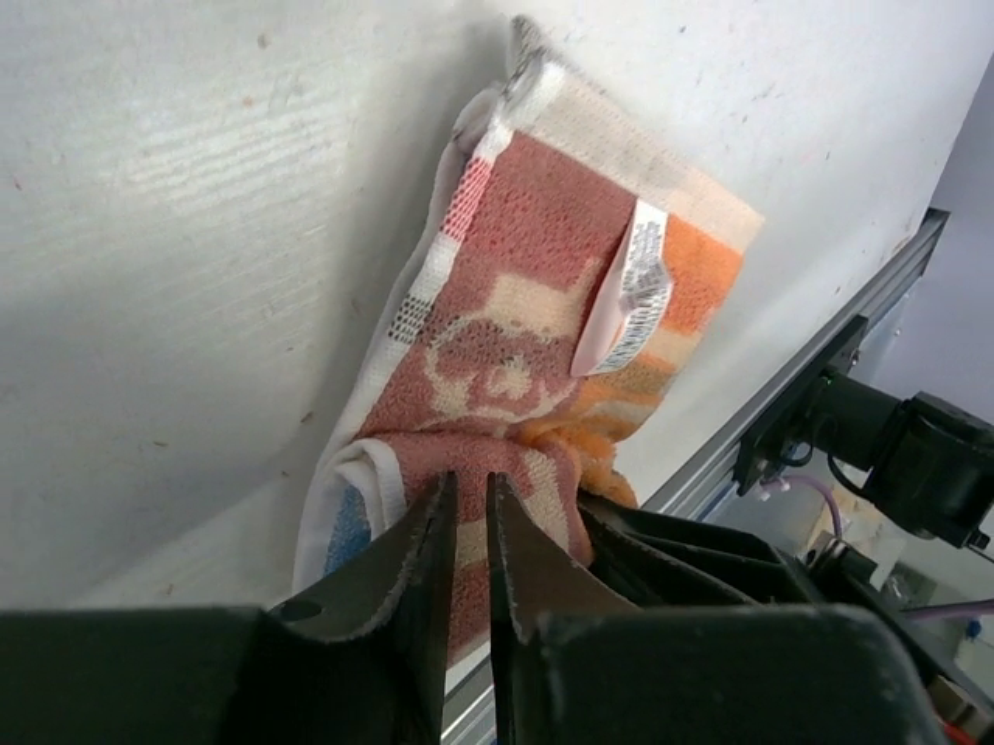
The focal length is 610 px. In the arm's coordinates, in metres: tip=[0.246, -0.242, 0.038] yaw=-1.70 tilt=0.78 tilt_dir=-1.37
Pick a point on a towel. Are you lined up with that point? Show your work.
Towel: pixel (468, 391)
Where the gripper would land if it went straight down: (465, 470)
Error right in the image ≈ 0.009 m
Error up in the image ≈ 0.015 m
Image right, in the arm's axes = (cos(yaw), sin(yaw)) = (cos(-1.70), sin(-1.70)) = (-0.129, -0.992)
Image up, in the arm's axes = (-sin(yaw), cos(yaw)) = (0.992, -0.129)
Move = error right × image right + error up × image up = 0.009 × (-0.129, -0.992) + 0.015 × (0.992, -0.129) = (0.014, -0.011) m
Goal = tip + move = (0.246, -0.242) + (0.014, -0.011) = (0.260, -0.253) m
Length of the move = √(0.014² + (-0.011)²) = 0.018 m
Lined up (within 0.02 m)? 0.018 < 0.02, so yes
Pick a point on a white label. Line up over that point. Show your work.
White label: pixel (646, 286)
Where the gripper would land if it went straight down: (465, 470)
Error right in the image ≈ 0.061 m
Error up in the image ≈ 0.031 m
Image right, in the arm's axes = (cos(yaw), sin(yaw)) = (cos(-1.70), sin(-1.70)) = (-0.129, -0.992)
Image up, in the arm's axes = (-sin(yaw), cos(yaw)) = (0.992, -0.129)
Move = error right × image right + error up × image up = 0.061 × (-0.129, -0.992) + 0.031 × (0.992, -0.129) = (0.023, -0.065) m
Goal = tip + move = (0.246, -0.242) + (0.023, -0.065) = (0.269, -0.307) m
Length of the move = √(0.023² + (-0.065)²) = 0.069 m
Lined up before moving (within 0.02 m)? 0.069 ≥ 0.02, so no
